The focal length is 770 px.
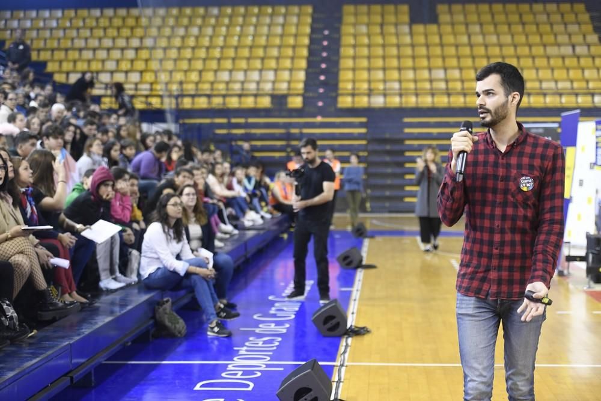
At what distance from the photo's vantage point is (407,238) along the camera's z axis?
13258 millimetres

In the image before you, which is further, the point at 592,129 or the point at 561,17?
the point at 561,17

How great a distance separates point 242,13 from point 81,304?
17.2 meters

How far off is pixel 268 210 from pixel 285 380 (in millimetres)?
9975

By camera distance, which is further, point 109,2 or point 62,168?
point 109,2

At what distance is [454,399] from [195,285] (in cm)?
257

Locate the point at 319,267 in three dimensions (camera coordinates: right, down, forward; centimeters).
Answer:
(19, 66, 759)

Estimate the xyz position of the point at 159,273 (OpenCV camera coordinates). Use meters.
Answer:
(-1.15, 0.60, 6.25)

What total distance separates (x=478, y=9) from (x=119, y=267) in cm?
1672

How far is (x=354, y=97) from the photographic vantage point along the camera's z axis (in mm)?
18922

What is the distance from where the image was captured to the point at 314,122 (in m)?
18.8

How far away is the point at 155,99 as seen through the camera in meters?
19.1

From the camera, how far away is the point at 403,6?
21.4 m

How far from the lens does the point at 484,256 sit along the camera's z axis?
2.78 m

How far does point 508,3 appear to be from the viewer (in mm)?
20859

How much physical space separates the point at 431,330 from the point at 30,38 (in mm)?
16339

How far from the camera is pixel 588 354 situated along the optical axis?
18.5 ft

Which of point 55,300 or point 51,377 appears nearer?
point 51,377

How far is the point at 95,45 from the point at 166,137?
962 cm

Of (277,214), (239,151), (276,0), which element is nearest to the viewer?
(277,214)

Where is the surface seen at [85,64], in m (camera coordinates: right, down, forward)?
(-5.62, -3.55, 20.09)

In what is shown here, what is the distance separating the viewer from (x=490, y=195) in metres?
2.76

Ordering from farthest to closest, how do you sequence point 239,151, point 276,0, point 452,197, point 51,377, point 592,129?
point 276,0 > point 239,151 > point 592,129 > point 51,377 > point 452,197
